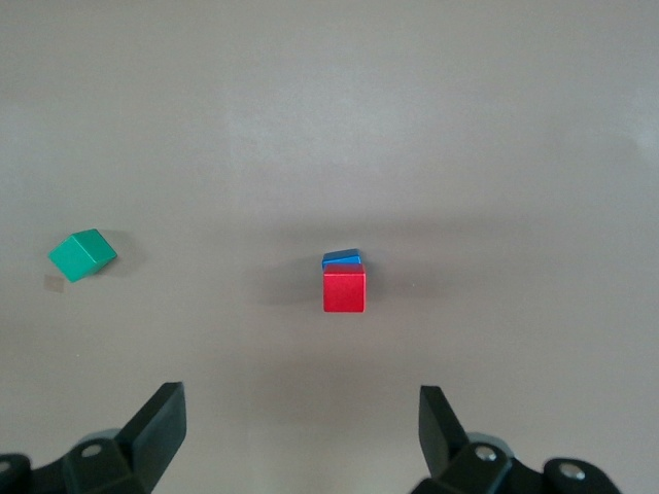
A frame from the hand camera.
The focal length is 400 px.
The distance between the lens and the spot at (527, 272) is 21.9 in.
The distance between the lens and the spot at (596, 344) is 22.6 in.
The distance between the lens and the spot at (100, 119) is 21.0 in.
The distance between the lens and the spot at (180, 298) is 22.9 in.
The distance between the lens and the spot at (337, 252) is 21.7 in.
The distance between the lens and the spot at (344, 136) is 20.8 in.
